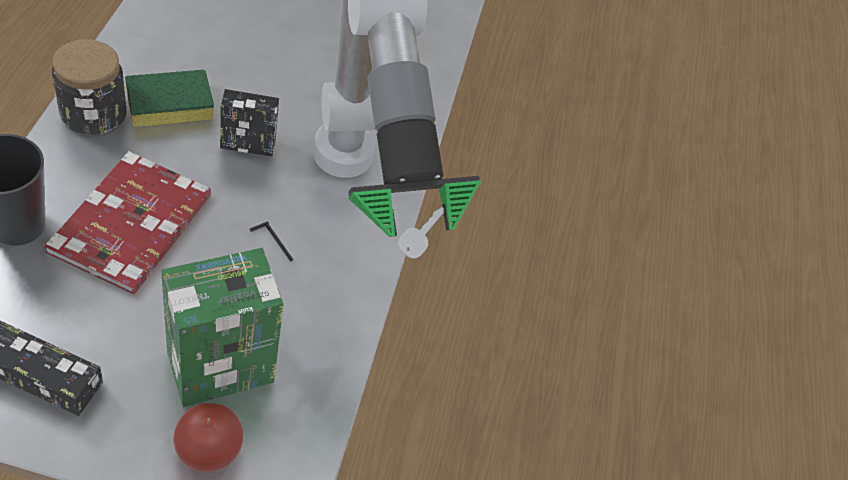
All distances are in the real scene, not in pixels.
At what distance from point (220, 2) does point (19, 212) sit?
1.664 feet

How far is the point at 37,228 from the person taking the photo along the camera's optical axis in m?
1.069

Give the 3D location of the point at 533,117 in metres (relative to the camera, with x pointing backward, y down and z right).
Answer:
(-2.566, -0.341, 0.305)

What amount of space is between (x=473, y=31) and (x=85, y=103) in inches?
23.89

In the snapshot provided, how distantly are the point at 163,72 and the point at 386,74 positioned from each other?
1.723 ft

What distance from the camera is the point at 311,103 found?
1293mm

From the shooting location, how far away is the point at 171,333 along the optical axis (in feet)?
3.069

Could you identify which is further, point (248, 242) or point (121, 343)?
point (248, 242)

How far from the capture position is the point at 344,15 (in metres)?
1.072

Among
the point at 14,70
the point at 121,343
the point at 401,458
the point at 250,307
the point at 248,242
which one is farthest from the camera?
the point at 14,70

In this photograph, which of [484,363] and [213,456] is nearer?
[213,456]

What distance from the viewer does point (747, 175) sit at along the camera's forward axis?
2589mm

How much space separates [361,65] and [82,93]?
1.126ft

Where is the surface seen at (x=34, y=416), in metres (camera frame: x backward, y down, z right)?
(-0.958, 0.183, -0.404)

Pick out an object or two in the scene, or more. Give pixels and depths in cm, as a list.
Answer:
- book (128, 222): 110.4 cm
- key (417, 237): 87.3 cm

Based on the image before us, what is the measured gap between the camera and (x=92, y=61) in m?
1.133

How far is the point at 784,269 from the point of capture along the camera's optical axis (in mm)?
2405

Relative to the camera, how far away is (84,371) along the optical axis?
0.957 metres
